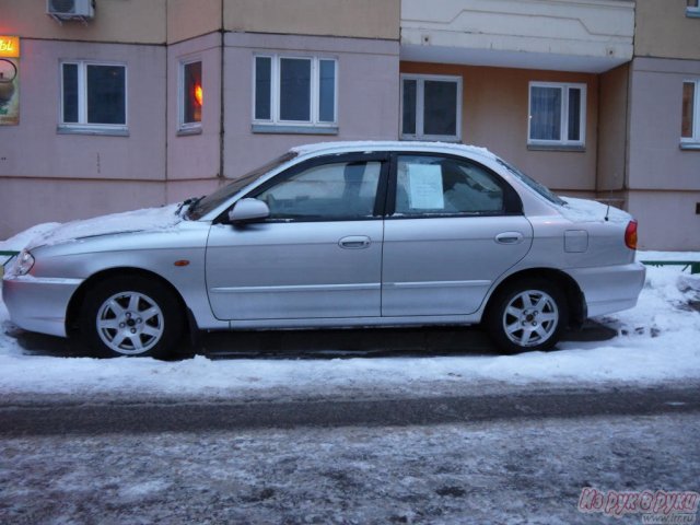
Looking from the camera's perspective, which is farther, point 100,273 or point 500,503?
point 100,273

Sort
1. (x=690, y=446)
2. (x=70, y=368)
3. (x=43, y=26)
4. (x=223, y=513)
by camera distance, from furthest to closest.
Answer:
(x=43, y=26) → (x=70, y=368) → (x=690, y=446) → (x=223, y=513)

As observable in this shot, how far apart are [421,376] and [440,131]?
334 inches

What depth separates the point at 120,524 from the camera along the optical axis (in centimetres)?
322

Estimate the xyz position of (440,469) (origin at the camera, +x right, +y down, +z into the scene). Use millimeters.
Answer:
(470, 1079, 3848)

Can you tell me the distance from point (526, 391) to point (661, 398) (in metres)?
0.92

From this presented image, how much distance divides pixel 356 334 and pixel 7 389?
2942 millimetres

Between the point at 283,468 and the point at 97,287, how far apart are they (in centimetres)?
260

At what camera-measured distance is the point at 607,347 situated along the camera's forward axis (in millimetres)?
6320

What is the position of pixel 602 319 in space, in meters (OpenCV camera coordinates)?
(2.47, 0.56, 7.26)

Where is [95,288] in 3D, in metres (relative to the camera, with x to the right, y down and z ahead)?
(-1.96, 0.20, 5.70)

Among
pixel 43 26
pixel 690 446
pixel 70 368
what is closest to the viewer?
pixel 690 446

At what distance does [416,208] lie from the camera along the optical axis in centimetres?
606

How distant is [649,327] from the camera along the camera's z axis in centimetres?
698

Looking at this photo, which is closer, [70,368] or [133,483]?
[133,483]

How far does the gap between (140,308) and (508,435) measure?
298 cm

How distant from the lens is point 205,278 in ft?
18.8

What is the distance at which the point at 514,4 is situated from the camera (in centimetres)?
1196

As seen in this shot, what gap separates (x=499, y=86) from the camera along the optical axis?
43.7 ft

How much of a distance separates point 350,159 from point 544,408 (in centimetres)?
254

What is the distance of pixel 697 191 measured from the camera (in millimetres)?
12953

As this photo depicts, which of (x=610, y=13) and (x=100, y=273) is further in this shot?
(x=610, y=13)

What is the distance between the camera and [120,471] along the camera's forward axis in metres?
3.77
